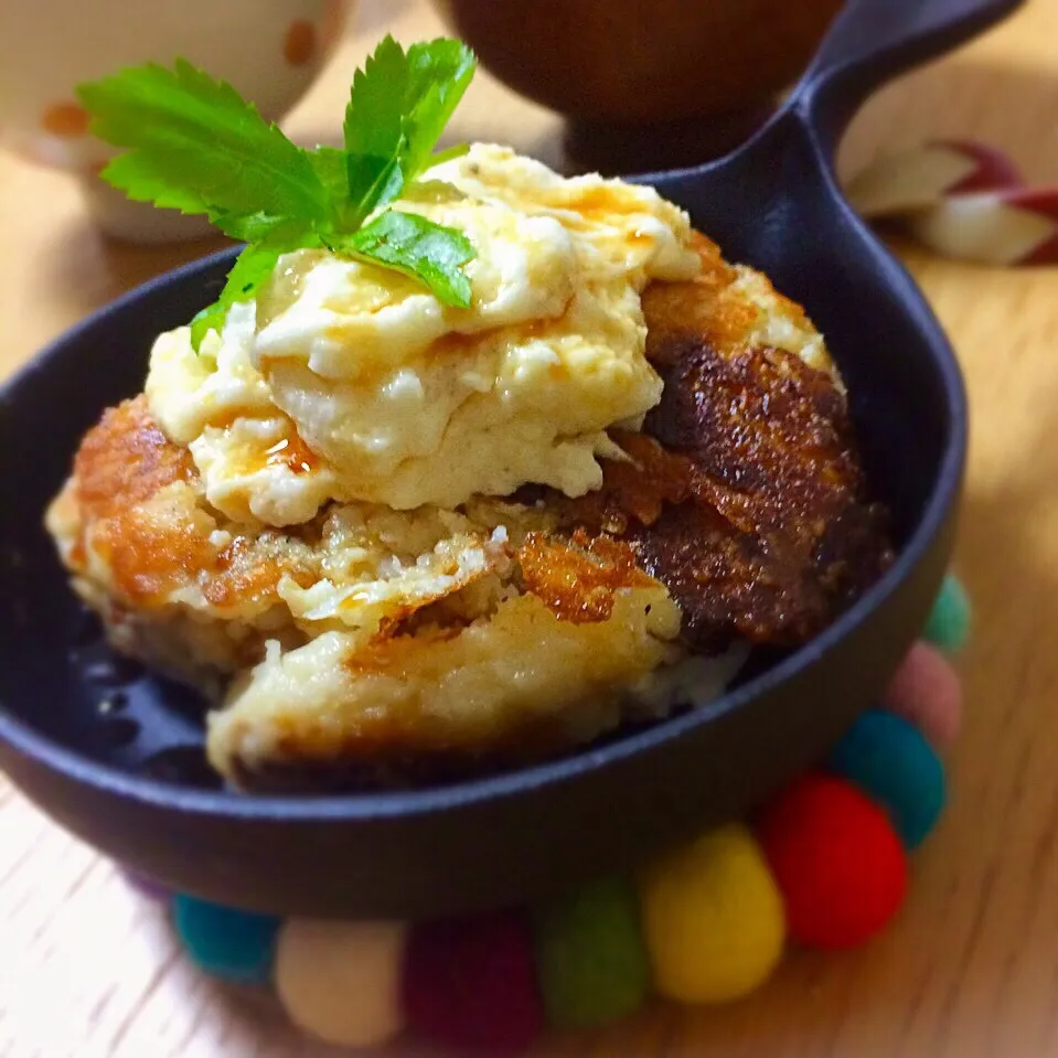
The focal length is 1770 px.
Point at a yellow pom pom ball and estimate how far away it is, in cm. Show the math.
Pixel: (713, 918)
Endpoints: (702, 1002), (724, 827)
Span in the image = √((724 − 702)² + (1002 − 827)²) = 176 px
Physical span ≈ 2.3 cm
Distance from the camera = focal length × physical span / span in the image = 1770 × 2.3 / 176 = 23.1 cm
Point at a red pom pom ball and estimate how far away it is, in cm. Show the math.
Pixel: (833, 863)
Endpoints: (802, 779), (862, 942)
Span in the image = √((862 − 802)² + (942 − 779)²) = 174 px
Physical span ≈ 2.4 cm
Distance from the camera = focal length × physical span / span in the image = 1770 × 2.4 / 174 = 24.4 cm
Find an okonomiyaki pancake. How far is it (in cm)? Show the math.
Pixel: (498, 530)
Endpoints: (81, 589), (842, 404)
Span in the image = √((842 − 81)² + (589 − 404)²) = 783 px
Physical span ≈ 10.9 cm
Distance from the camera = focal length × physical span / span in the image = 1770 × 10.9 / 783 = 24.6 cm
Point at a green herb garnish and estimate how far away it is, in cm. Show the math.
Pixel: (286, 175)
Endpoints: (94, 129), (465, 149)
Span in the image = √((465 − 94)² + (149 − 129)²) = 372 px
Physical span ≈ 5.2 cm
Distance from the camera = focal length × physical span / span in the image = 1770 × 5.2 / 372 = 24.7 cm
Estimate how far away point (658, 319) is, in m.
0.266
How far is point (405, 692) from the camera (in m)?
0.235
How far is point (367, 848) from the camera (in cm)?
20.9
